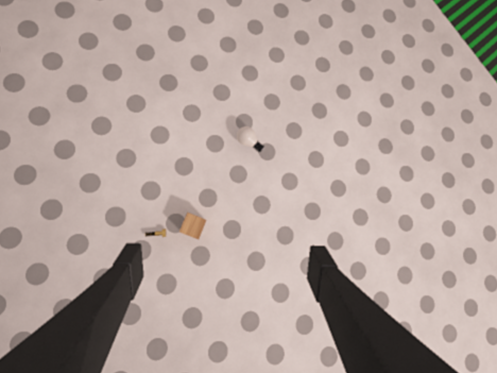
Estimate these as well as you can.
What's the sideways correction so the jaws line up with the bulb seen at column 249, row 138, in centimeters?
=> It's 3.1 cm to the right.
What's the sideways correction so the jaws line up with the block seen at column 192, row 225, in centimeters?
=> It's 4.3 cm to the left.
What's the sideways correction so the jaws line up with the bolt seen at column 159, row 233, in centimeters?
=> It's 8.7 cm to the left.
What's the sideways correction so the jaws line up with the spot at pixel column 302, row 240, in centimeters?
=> It's 10.9 cm to the right.
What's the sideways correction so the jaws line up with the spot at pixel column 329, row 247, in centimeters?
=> It's 15.1 cm to the right.
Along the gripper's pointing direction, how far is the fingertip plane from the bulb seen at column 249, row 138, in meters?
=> About 0.256 m along the axis.
